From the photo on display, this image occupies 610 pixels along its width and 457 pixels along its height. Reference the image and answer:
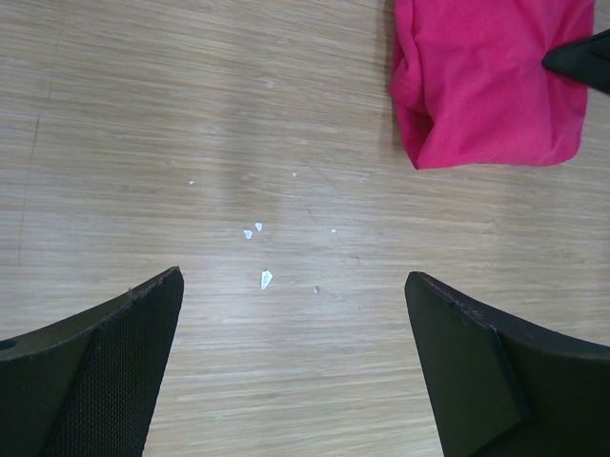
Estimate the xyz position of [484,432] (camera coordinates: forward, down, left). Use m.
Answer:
(0.088, 0.048, -0.042)

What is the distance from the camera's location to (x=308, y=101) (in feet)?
0.982

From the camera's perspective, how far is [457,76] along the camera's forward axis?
29.2 cm

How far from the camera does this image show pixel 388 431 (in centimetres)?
38.0

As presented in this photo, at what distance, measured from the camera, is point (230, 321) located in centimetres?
31.0

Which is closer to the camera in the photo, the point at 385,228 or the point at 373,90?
the point at 373,90

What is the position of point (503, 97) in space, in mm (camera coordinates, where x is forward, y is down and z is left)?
(306, -110, -163)

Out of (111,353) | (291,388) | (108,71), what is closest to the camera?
(111,353)

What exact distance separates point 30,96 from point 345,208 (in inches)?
9.47

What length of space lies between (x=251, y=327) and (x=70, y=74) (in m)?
0.228

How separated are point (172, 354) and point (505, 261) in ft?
1.103

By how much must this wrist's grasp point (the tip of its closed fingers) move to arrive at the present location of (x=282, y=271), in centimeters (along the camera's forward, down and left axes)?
(16.7, 1.7, 1.6)

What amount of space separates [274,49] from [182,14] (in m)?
0.068

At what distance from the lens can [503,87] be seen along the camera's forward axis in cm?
30.8

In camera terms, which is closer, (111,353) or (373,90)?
(111,353)

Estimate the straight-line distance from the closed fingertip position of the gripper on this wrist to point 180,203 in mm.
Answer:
166

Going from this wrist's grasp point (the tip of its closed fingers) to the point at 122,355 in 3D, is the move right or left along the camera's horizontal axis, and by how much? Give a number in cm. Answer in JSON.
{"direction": "left", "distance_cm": 4.4}

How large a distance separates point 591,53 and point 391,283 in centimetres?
26.0

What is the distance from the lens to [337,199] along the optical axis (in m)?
0.321

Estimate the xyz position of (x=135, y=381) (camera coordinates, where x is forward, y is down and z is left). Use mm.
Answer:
(104, 42, 48)

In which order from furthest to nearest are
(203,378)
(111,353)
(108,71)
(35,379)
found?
(203,378)
(108,71)
(111,353)
(35,379)

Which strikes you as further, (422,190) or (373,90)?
(422,190)

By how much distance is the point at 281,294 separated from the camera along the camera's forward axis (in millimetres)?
320

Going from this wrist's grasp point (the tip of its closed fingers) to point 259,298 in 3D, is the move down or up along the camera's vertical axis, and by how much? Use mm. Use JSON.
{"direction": "down", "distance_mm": 39}

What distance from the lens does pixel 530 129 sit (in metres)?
0.308

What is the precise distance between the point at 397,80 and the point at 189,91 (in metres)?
0.162

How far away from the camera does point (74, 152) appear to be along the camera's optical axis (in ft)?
0.839
